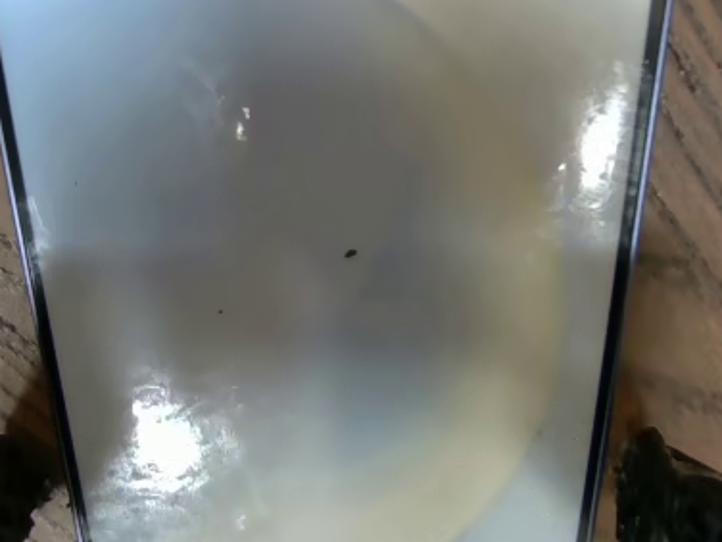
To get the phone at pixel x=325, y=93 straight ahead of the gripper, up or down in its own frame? up
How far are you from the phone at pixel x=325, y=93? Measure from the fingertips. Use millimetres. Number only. 56
